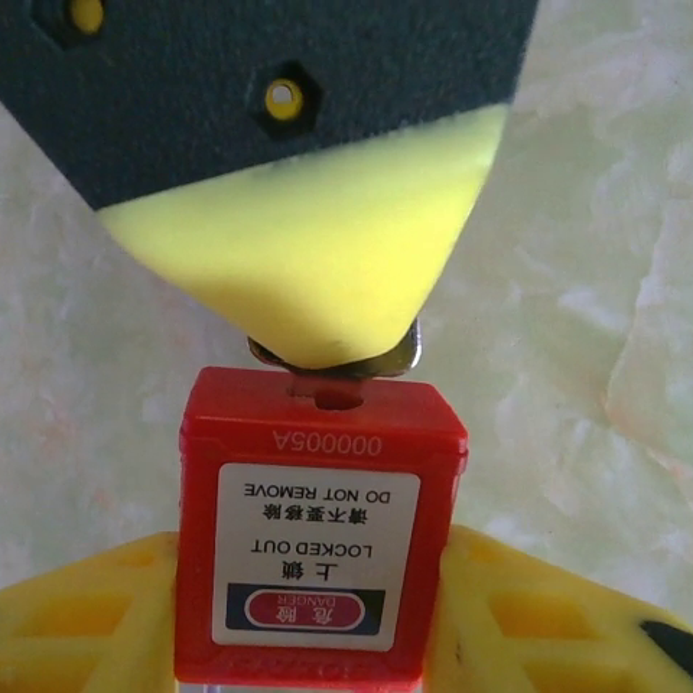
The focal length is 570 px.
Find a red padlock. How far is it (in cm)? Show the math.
Position in the image: (319, 490)
Endpoints: (180, 523), (446, 537)
Span in the image = sqrt((446 - 180)**2 + (537 - 523)**2) = 266 px
Real span ~ 3.6 cm
Depth = focal length * real span / span in the image = 570 * 3.6 / 266 = 7.7 cm
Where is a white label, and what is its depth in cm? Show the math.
Position in the image: (311, 540)
Endpoints: (216, 553), (406, 562)
Span in the image = sqrt((406 - 216)**2 + (562 - 553)**2) = 190 px
Real span ~ 2.6 cm
Depth = focal length * real span / span in the image = 570 * 2.6 / 190 = 7.8 cm
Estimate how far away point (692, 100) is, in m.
0.201
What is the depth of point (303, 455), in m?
0.072
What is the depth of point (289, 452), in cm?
7.2
